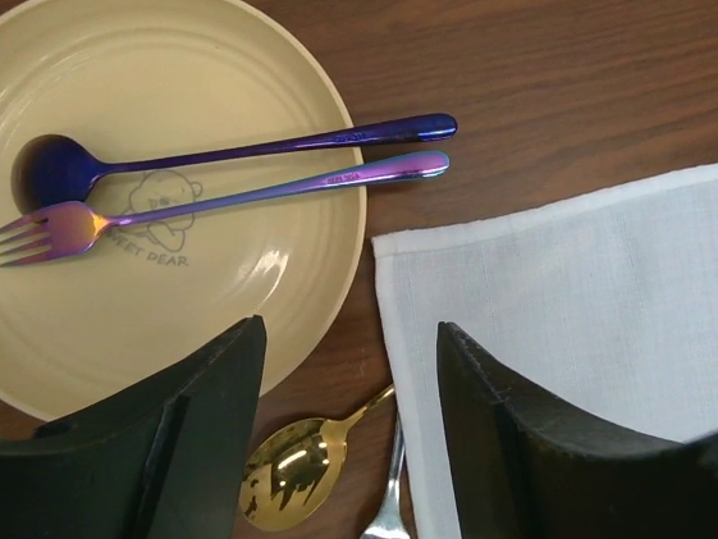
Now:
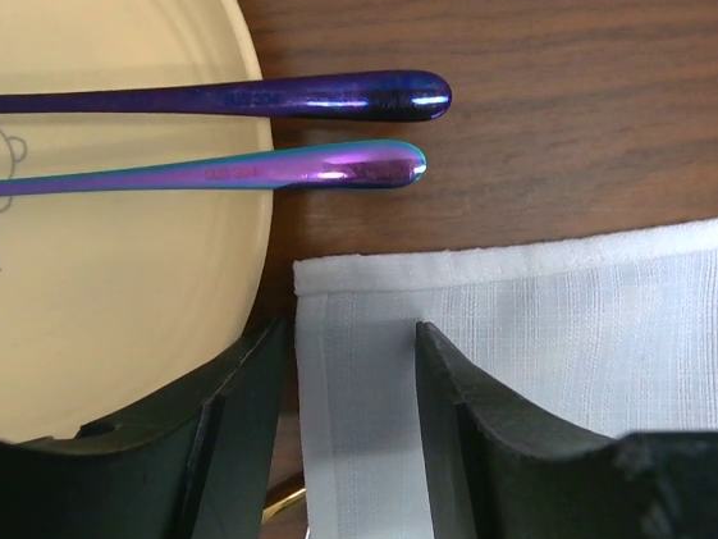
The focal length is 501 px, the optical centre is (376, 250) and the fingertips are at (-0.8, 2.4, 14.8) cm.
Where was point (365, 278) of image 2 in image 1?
[414, 244]
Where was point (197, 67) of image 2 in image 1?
[303, 128]
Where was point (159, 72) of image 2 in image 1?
[281, 133]
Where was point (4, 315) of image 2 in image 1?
[191, 294]
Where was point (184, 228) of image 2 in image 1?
[304, 221]
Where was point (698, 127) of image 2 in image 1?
[595, 132]
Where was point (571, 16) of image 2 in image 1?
[512, 78]
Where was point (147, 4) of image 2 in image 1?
[272, 97]
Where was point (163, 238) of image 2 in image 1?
[290, 230]
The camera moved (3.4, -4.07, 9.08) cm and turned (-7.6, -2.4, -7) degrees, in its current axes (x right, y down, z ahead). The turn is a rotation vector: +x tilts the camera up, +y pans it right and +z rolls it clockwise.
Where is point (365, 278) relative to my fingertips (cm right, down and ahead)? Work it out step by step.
Match in image 1: (414, 244)
Lens distortion: small
Corrected for the turn = (414, 244) rotated by (7.6, 2.4, 7) degrees = (440, 183)
Disparity in y = 183 - 278 = -95 px
Pixels from centre = 183 - 250 = -67 px
Depth = (focal length · move down - pixels from centre · move ahead) / disparity = (501 · (-4.07) - (-67) · 9.08) / (-95) = (-2039.07 - (-608.36)) / (-95) = -1430.71 / (-95) = 15.1 cm
Right of the camera = (x - centre x) · depth / focal length = (365 - 376) · 15.1 / 501 = -0.3 cm
Down from the camera = (y - centre y) · depth / focal length = (278 - 250) · 15.1 / 501 = 0.8 cm
From the fingertips = (right, down, depth) - fingertips = (-0.3, 0.8, 15.1) - (-0.8, 2.4, 14.8) = (0.5, -1.6, 0.3) cm
Between the fingers? maybe
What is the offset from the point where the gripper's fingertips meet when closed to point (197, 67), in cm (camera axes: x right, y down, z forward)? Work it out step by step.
Match in image 1: (303, 128)
Lens distortion: small
Corrected for the turn = (303, 128) rotated by (7.6, 2.4, 7) degrees = (342, 49)
Disparity in x = 342 - 197 = 145 px
Pixels from centre = 342 - 376 = -34 px
Depth = (focal length · move right - pixels from centre · move ahead) / disparity = (501 · 3.4 - (-34) · 9.08) / 145 = (1703.4 - (-308.72)) / 145 = 2012.12 / 145 = 13.9 cm
Right of the camera = (x - centre x) · depth / focal length = (197 - 376) · 13.9 / 501 = -5.0 cm
Down from the camera = (y - centre y) · depth / focal length = (67 - 250) · 13.9 / 501 = -5.1 cm
From the fingertips = (right, down, depth) - fingertips = (-5.0, -5.1, 13.9) - (-0.8, 2.4, 14.8) = (-4.2, -7.5, -0.9) cm
Between the fingers? no
